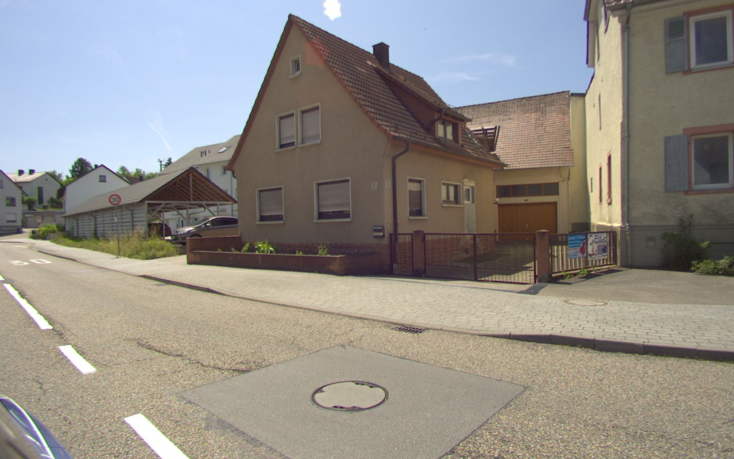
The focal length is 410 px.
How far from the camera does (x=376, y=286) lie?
994 cm

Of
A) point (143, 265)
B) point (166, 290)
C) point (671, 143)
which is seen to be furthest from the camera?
point (143, 265)

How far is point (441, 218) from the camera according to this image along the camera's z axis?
51.9 feet

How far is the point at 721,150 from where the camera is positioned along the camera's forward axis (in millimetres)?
11034

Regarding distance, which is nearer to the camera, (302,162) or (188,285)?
(188,285)

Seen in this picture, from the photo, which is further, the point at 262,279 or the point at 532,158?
the point at 532,158

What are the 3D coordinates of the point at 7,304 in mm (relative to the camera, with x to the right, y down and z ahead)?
(-7832, 1578, 8785)

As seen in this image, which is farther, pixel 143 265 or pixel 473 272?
pixel 143 265

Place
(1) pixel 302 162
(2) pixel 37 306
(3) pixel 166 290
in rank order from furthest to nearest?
1. (1) pixel 302 162
2. (3) pixel 166 290
3. (2) pixel 37 306

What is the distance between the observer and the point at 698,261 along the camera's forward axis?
10.5 m

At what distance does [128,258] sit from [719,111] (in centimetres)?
2393

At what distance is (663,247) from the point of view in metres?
11.3

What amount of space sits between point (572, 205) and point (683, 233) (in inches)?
566

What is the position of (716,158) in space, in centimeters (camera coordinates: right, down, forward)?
(929, -185, 1103)

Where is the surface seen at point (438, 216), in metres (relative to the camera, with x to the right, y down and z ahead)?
(2.71, -0.47, 15.61)

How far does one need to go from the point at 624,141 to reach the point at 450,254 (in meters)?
6.98

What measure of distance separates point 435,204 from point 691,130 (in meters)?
7.69

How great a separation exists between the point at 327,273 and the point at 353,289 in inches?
94.0

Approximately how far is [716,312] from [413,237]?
723cm

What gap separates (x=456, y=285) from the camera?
976cm

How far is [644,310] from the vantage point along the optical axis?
21.9ft

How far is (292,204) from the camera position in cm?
1566

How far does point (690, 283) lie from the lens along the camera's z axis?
29.3 ft
